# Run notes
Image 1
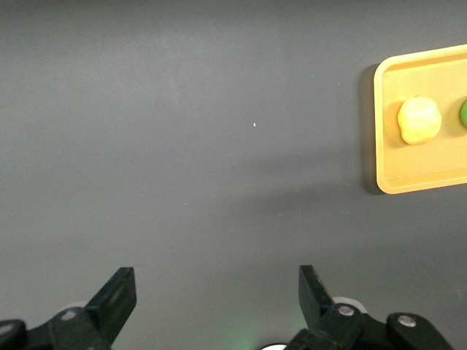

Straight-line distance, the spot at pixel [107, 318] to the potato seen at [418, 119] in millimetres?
567
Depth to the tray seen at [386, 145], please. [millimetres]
567
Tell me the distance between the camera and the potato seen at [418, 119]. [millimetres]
504
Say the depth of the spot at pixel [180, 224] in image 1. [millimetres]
611
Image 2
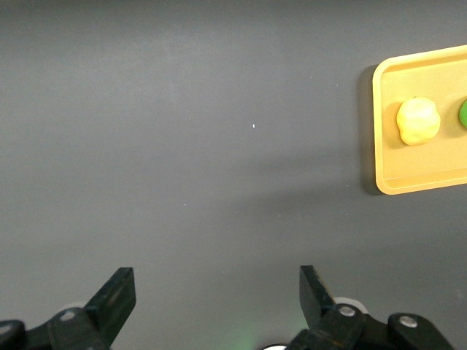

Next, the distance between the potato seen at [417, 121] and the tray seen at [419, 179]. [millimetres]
137
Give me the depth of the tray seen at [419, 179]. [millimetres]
578
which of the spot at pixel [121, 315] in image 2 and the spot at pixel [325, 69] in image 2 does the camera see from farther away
spot at pixel [325, 69] in image 2
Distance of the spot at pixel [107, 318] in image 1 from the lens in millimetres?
119
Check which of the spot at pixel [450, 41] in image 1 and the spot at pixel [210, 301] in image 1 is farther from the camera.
spot at pixel [210, 301] in image 1
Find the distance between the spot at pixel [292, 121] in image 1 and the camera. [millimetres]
557
